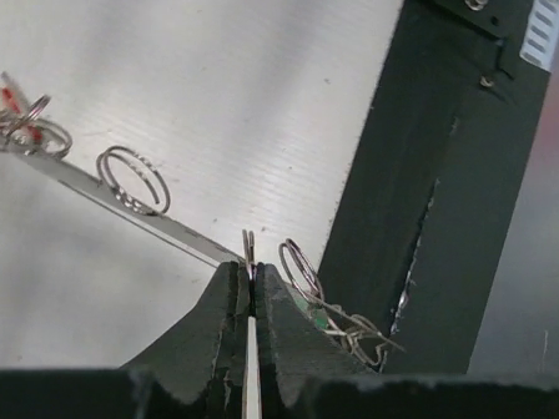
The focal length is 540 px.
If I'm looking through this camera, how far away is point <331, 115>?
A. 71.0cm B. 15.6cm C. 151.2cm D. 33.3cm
D
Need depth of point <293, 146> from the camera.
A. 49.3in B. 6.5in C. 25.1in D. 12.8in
D
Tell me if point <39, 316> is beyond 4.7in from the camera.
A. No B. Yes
B
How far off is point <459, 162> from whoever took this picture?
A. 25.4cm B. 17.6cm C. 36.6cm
C
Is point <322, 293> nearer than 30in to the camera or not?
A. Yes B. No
A
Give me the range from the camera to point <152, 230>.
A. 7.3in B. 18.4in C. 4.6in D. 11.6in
D
